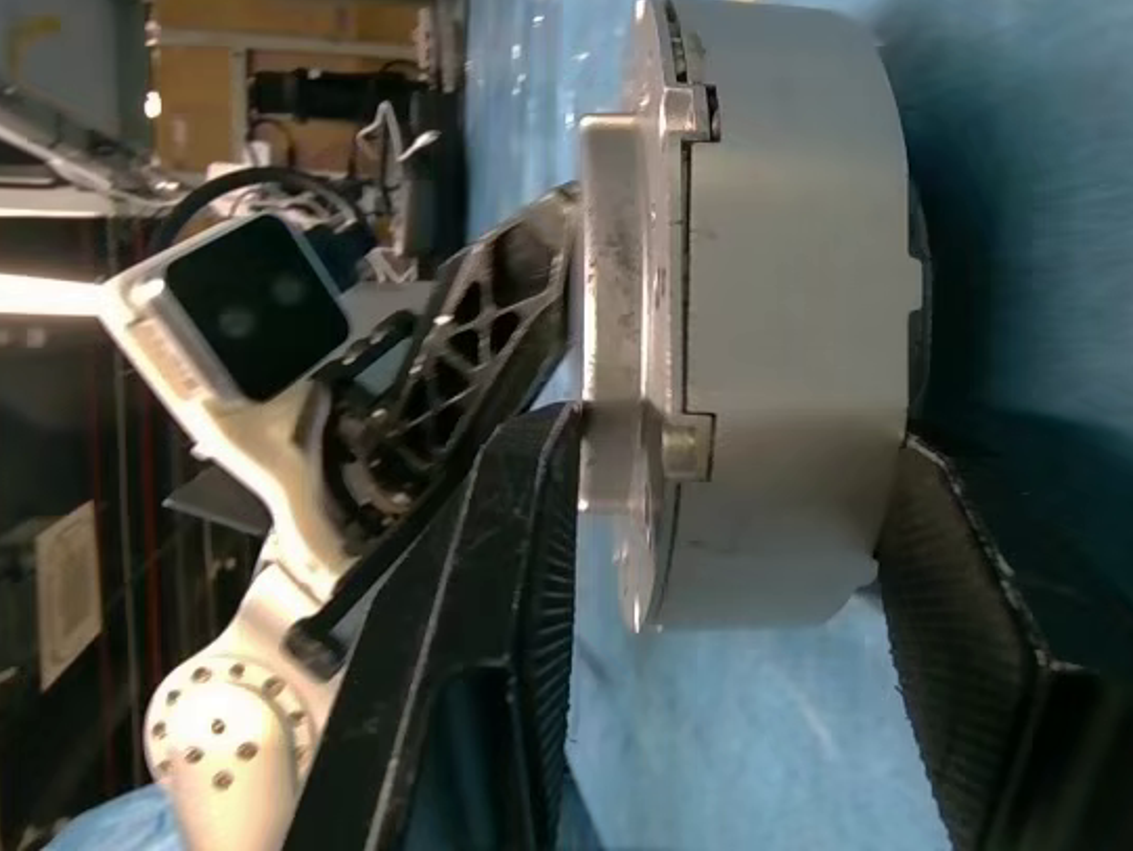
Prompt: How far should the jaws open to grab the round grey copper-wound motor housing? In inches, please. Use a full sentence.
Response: A gripper closing on the round grey copper-wound motor housing needs an opening of about 1.4 inches.

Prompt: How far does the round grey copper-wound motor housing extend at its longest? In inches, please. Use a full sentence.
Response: In the real world, the longest dimension of the round grey copper-wound motor housing is about 2.8 inches.

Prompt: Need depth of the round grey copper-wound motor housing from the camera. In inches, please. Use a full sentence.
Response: In this image, the depth of the round grey copper-wound motor housing is roughly 3.2 inches.

